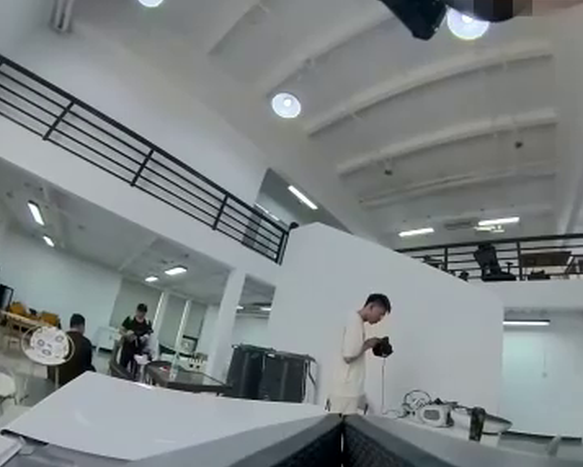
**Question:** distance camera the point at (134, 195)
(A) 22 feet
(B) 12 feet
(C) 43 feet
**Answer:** B

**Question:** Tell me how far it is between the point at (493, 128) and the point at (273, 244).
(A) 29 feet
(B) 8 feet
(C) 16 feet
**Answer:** C

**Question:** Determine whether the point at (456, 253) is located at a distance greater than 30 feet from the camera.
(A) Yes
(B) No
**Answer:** B

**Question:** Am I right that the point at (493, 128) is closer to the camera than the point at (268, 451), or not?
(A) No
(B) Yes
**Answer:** A

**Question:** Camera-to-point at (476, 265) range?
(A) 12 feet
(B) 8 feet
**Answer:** A

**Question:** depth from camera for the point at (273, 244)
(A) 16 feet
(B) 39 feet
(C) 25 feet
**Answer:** A

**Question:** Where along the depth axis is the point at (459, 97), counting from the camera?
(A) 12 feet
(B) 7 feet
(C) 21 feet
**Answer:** A

